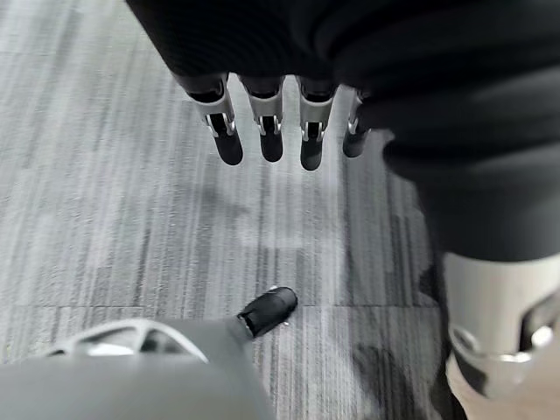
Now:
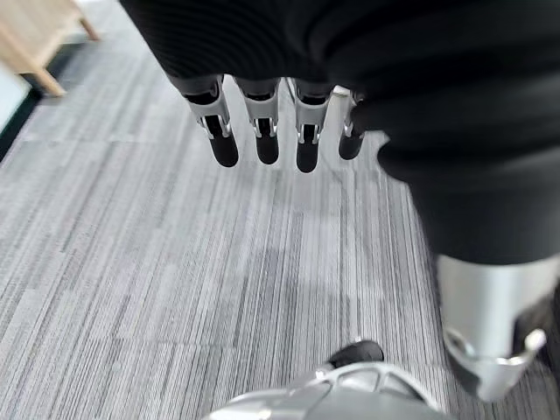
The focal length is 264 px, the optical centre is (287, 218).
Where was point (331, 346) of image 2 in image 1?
[246, 296]
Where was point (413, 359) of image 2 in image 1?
[324, 301]
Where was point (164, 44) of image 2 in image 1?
on the gripper
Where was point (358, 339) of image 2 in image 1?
[273, 287]
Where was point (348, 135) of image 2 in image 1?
on the gripper
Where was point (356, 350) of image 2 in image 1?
[270, 297]
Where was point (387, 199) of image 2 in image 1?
hidden
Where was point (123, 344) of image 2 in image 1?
out of view
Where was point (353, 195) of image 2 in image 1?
hidden
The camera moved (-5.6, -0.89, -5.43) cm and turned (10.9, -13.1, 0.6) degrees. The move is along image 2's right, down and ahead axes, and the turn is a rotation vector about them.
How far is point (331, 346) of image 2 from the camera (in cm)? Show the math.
Same point in image 1: (246, 296)
Lens distortion: small
Without the rotation = (246, 296) rotated by (-10.9, 13.1, -0.6) degrees = (307, 354)
Parallax in x = 307 − 331 = -24 px
Pixels from centre = 307 − 287 = 20 px
Depth = (focal length × move right − pixels from centre × move ahead) ÷ parallax = (264 × (-5.6) − 20 × (-5.43)) ÷ (-24) = (-1478.4 − (-108.6)) ÷ (-24) = -1369.8 ÷ (-24) = 57.1 cm
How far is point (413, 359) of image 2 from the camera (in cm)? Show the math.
Same point in image 1: (324, 301)
Lens distortion: small
Without the rotation = (324, 301) rotated by (-10.9, 13.1, -0.6) degrees = (397, 368)
Parallax in x = 397 − 413 = -16 px
Pixels from centre = 397 − 287 = 110 px
Depth = (focal length × move right − pixels from centre × move ahead) ÷ parallax = (264 × (-5.6) − 110 × (-5.43)) ÷ (-16) = (-1478.4 − (-597.3)) ÷ (-16) = -881.1 ÷ (-16) = 55.1 cm
